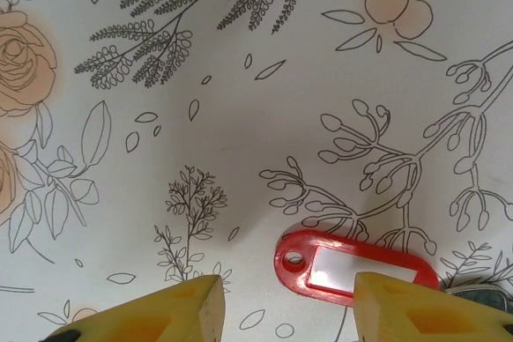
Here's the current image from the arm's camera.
Question: Pick the item nearer the photo's right edge: the red-tagged key at [318, 263] or the printed rose at [28, 61]?
Answer: the red-tagged key

Question: Would a line sliding down from the top of the photo reach the red-tagged key at [318, 263] before the printed rose at [28, 61]?
Answer: no

Question: If x-coordinates increased from the right edge toward the left edge, would the red-tagged key at [318, 263] have a higher x-coordinate than the printed rose at [28, 61]?
Answer: no

Question: With a gradient filter shading the lower part of the frame, which of the printed rose at [28, 61] or the red-tagged key at [318, 263] receives heavier shading?
Answer: the red-tagged key

